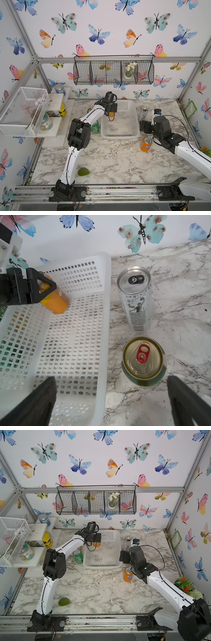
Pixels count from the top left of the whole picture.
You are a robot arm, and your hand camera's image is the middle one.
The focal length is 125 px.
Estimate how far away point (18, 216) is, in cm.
39.9
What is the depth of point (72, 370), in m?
0.299
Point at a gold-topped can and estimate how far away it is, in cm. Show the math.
Position in the image: (142, 361)
Edges: (122, 359), (166, 364)
Size in pixels = sqrt((166 - 122)^2 + (364 - 359)^2) = 44 px
Real size: about 5.8 cm
Distance = focal length * real size / size in pixels = 125 * 5.8 / 44 = 16.5 cm
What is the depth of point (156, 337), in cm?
28.9
